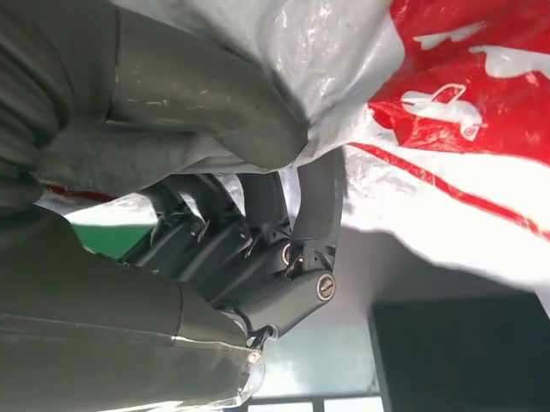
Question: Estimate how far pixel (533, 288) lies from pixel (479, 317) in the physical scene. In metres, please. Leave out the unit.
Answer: 0.058

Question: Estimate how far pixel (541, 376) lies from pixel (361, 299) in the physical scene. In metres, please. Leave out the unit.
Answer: 0.144

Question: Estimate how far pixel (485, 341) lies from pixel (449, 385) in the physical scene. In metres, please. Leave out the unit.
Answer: 0.049

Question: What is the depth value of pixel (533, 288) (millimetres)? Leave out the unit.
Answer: 303

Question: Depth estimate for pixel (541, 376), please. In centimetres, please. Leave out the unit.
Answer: 25.9

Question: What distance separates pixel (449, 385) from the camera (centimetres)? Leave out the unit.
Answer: 26.5

